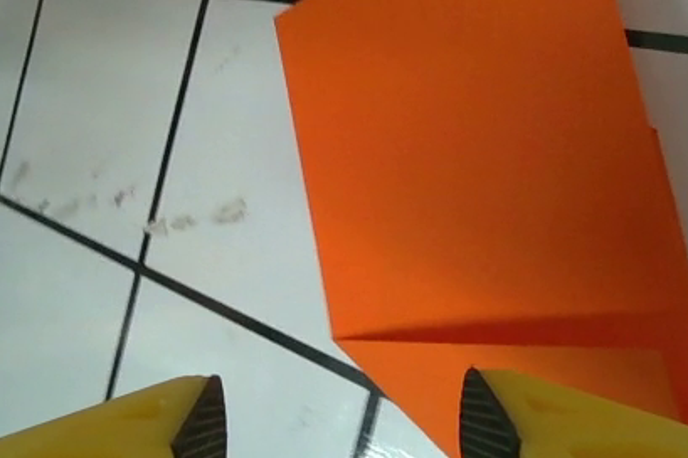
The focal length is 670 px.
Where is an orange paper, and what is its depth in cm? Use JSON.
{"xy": [492, 197], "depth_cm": 15.9}
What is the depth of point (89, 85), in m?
0.260
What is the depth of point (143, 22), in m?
0.246
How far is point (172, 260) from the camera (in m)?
0.225
